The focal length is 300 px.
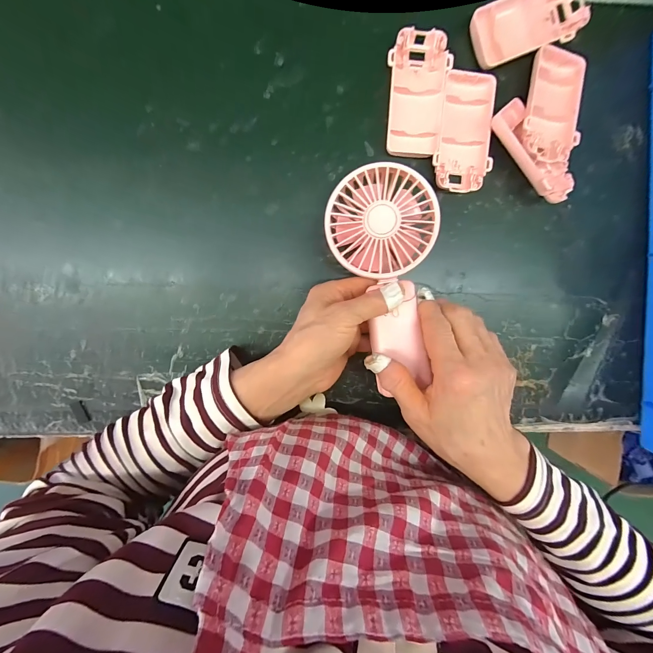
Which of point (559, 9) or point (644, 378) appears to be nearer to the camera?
point (559, 9)

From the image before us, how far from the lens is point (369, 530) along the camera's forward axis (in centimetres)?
16.3

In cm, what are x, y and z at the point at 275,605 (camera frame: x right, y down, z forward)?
(-2.2, 11.9, 12.8)

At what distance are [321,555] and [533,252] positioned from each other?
31.5cm

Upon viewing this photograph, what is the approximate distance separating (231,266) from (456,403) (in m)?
0.218

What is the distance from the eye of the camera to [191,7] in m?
0.251

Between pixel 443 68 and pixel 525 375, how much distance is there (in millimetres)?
295

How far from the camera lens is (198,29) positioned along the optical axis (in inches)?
10.01

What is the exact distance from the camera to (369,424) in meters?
0.246

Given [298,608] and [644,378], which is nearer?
[298,608]

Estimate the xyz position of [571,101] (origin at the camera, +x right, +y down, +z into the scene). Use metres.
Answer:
(0.215, -0.198, 0.265)

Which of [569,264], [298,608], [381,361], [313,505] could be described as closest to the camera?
[298,608]

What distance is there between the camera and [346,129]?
27.1 centimetres

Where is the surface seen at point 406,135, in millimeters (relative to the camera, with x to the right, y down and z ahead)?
(70, -166, 263)

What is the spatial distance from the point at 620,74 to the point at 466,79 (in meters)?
0.160

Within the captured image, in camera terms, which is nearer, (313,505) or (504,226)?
(313,505)

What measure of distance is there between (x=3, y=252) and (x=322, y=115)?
0.305 m

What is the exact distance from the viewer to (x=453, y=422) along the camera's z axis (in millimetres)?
203

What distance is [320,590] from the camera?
0.137 metres

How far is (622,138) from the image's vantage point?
28.6 cm

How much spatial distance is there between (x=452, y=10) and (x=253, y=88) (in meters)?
0.182

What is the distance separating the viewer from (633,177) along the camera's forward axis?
0.291 meters

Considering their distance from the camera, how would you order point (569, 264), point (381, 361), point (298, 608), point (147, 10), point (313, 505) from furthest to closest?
point (569, 264) → point (147, 10) → point (381, 361) → point (313, 505) → point (298, 608)
